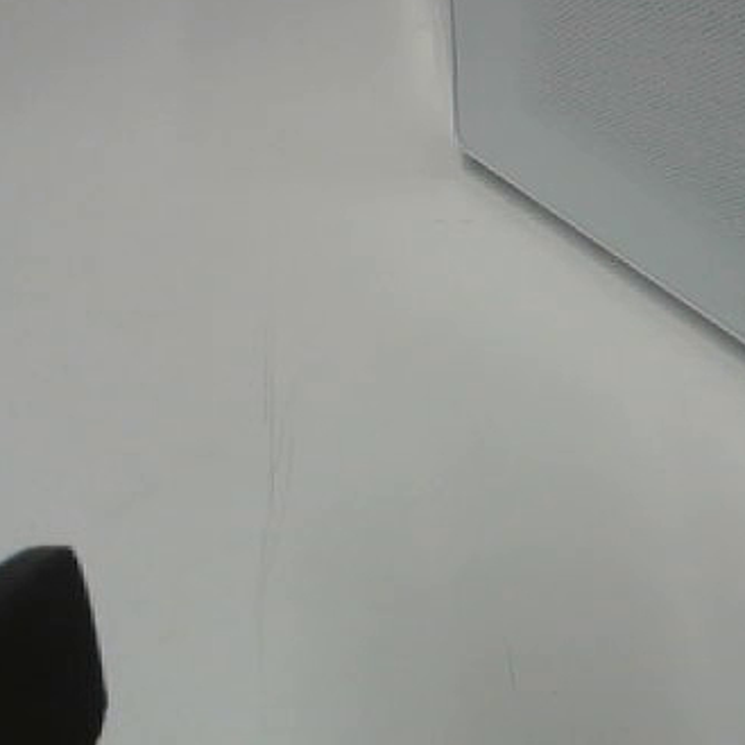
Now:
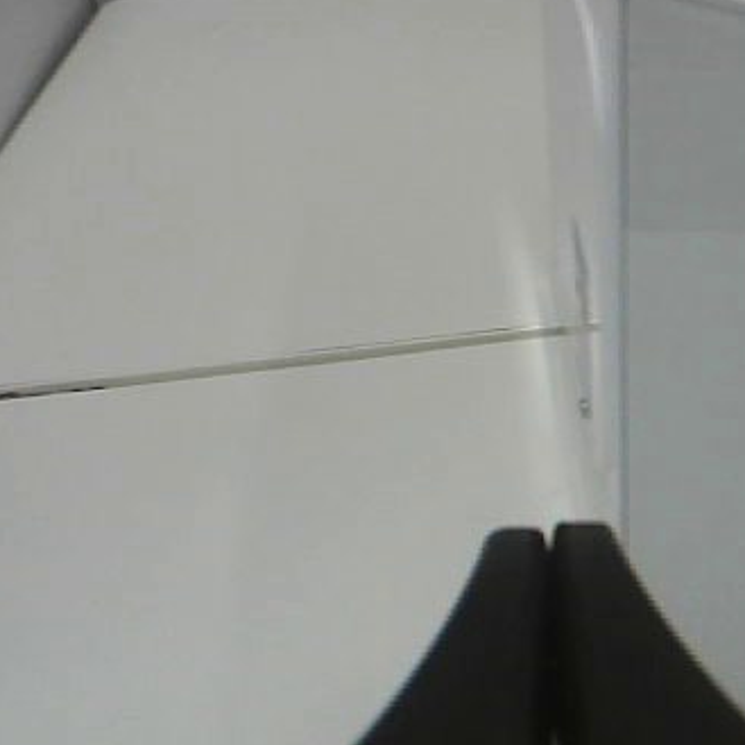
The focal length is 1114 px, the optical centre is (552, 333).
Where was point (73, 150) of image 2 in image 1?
out of view
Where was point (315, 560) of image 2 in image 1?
[240, 59]
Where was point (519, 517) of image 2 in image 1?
[392, 41]
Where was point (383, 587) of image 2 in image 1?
[291, 77]
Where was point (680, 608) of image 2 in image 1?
[485, 46]
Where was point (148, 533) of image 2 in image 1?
[111, 35]
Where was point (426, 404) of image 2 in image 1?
out of view
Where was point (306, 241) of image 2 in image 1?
out of view
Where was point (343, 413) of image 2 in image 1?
out of view
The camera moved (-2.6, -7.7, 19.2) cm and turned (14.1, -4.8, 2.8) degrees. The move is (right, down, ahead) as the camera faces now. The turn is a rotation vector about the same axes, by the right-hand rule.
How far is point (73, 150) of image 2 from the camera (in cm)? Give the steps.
Match in image 1: out of view, so can't triangulate
Depth ≈ 76.8 cm
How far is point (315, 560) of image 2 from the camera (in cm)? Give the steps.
Match in image 1: (240, 59)
Lens distortion: small
With the camera's turn undone = (240, 59) rotated by (-14.1, 4.8, -2.8) degrees = (340, 354)
Disparity in y = 354 − 560 = -206 px
Pixels from centre = 354 − 333 = 21 px
Depth = (focal length × move down − pixels from centre × move ahead) / disparity = (1114 × (-7.7) − 21 × 19.2) / (-206) = (-8577.8 − 403.2) / (-206) = -8981 / (-206) = 43.6 cm
